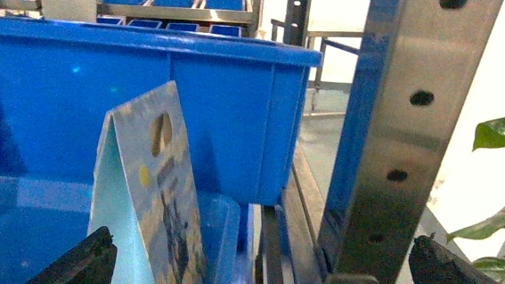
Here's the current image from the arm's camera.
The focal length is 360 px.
Does the bag near (153, 223) lie on the left-hand or right-hand side of the gripper? Reply in plain English.
Left!
How far in front of the end effector tip, along its axis, is the bag near (153, 223) in centimeters? Reply in plain English.
Estimated 6.6 cm.
